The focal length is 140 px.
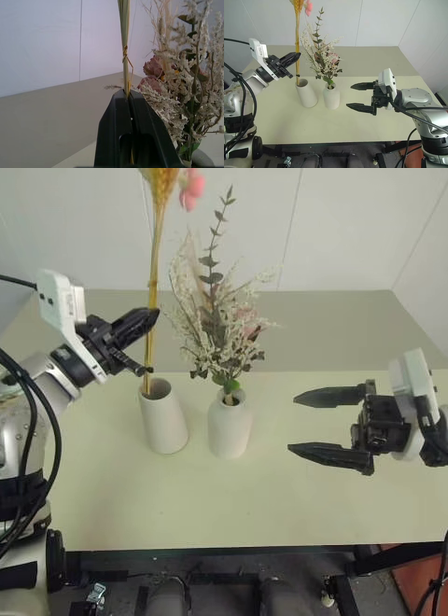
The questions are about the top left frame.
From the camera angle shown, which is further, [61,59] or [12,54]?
[61,59]

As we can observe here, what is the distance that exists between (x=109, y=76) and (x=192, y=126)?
2.421ft

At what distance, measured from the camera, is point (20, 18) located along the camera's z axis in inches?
18.46

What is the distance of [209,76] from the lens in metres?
0.118

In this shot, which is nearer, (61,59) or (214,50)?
(214,50)

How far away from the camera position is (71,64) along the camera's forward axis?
66.5cm

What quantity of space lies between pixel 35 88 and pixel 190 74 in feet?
1.988

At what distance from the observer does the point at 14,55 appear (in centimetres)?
49.2

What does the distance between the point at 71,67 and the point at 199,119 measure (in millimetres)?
617

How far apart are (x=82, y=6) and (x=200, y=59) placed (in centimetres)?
62.8

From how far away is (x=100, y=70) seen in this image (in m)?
0.813

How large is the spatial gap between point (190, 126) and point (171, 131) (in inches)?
0.95

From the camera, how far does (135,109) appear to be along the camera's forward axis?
0.236 feet

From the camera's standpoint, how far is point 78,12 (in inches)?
23.82

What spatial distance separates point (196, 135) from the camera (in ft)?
0.456

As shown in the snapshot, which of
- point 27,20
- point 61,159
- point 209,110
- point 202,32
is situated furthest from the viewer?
point 27,20

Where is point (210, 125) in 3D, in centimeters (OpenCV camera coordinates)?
(9.8, 4.1, 13.5)

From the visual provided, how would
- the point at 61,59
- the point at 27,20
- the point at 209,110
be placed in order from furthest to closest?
1. the point at 61,59
2. the point at 27,20
3. the point at 209,110

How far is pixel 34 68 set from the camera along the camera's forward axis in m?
0.552

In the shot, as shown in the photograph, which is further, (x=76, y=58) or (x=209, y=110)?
(x=76, y=58)

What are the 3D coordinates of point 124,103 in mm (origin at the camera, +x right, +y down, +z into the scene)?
(7, 10, 76)

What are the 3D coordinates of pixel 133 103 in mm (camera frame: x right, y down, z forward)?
(12, 10, 76)

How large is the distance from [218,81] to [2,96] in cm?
64.0
